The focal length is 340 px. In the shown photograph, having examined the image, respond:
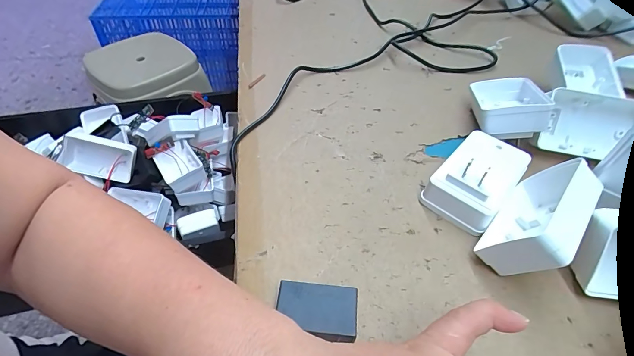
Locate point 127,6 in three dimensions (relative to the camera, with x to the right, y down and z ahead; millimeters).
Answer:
(-873, -791, 1552)

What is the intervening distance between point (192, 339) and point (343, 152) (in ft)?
0.690

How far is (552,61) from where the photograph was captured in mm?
379

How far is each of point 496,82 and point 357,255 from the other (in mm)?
245

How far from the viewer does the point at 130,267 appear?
17.2cm

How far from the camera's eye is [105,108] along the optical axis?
0.559 meters

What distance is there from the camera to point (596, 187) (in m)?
0.226

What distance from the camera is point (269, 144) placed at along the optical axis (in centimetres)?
31.9

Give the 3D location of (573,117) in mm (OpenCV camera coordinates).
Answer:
(240, -57, 316)

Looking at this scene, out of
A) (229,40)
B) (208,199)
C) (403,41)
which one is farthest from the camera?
(229,40)

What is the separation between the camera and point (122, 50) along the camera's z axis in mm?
1040

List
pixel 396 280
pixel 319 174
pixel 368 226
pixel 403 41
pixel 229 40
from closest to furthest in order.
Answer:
pixel 396 280 < pixel 368 226 < pixel 319 174 < pixel 403 41 < pixel 229 40

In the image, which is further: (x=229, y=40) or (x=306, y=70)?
(x=229, y=40)

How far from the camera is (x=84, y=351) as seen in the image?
322 millimetres

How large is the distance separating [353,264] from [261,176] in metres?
0.111

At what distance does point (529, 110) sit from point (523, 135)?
2.6 cm

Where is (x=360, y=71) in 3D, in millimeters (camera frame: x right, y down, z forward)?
(53, -130, 412)

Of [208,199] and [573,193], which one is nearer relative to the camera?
[573,193]

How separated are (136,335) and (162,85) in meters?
0.988

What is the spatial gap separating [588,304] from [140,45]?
1211 mm

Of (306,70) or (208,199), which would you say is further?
(208,199)

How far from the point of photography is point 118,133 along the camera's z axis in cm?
55.4

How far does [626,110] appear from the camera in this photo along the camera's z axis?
0.293 m
